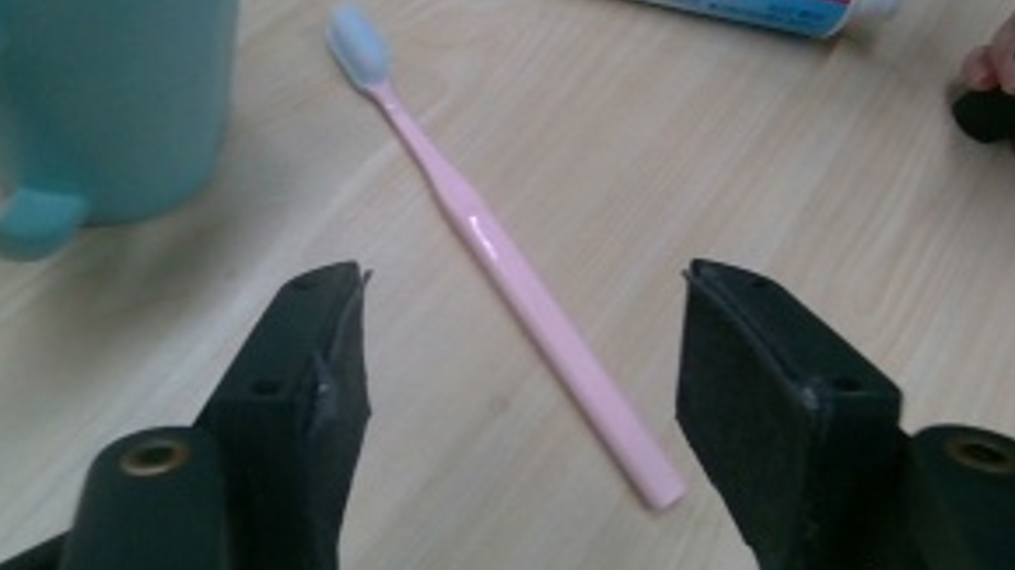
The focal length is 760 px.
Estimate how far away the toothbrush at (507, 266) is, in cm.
24.0
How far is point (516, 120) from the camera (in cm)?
26.3
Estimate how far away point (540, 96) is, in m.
0.27
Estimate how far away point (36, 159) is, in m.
0.17
